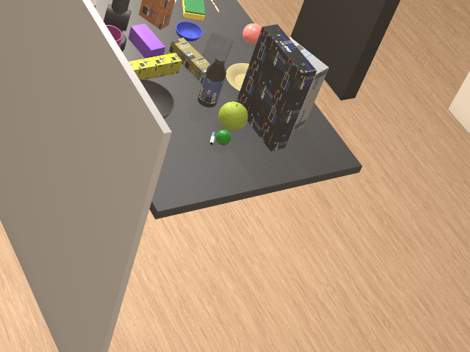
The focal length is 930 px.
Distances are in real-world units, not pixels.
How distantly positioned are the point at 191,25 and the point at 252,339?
1149 mm

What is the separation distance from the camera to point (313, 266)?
3.62m

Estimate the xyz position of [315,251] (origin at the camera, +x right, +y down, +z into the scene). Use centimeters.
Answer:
(31.7, 30.0, 367.7)

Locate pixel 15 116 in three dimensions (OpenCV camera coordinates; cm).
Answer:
(-70.9, -19.3, 300.8)

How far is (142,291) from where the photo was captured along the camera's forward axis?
131.01 inches

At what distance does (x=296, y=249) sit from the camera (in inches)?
144.06

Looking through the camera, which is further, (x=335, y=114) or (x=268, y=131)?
(x=335, y=114)

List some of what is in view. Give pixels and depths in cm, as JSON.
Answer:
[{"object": "ball", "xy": [223, 137], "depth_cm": 253.4}, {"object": "box", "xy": [275, 86], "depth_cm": 250.8}]

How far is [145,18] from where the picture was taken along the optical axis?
286.4cm

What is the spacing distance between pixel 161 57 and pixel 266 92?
345 millimetres

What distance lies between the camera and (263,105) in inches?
101.49

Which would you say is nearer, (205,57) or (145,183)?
(145,183)

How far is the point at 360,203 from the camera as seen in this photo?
393.7cm

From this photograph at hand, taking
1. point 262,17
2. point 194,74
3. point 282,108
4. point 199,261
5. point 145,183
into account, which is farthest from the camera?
point 262,17

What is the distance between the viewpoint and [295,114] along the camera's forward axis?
2.53 metres

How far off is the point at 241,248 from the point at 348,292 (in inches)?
17.47

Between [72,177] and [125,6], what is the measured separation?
505 millimetres

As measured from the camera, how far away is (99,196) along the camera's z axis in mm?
2504
